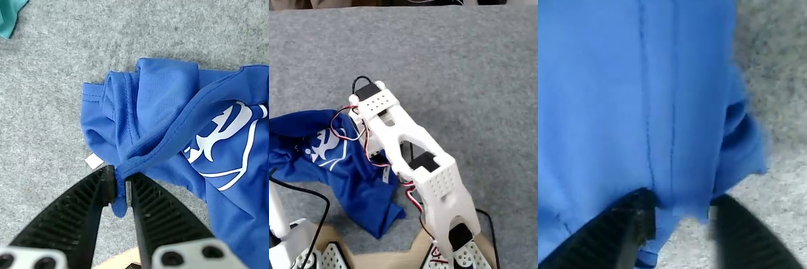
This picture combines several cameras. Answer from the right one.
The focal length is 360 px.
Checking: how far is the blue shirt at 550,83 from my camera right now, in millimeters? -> It's 104 mm away.
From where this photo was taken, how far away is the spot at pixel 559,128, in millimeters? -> I'd estimate 114 mm.
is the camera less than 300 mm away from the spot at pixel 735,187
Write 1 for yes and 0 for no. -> 1
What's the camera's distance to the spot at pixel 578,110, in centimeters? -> I'd say 10.9 cm.
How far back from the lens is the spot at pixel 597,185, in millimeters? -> Estimated at 130 mm.
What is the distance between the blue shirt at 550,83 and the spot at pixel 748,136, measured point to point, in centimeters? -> I get 6.3 cm.
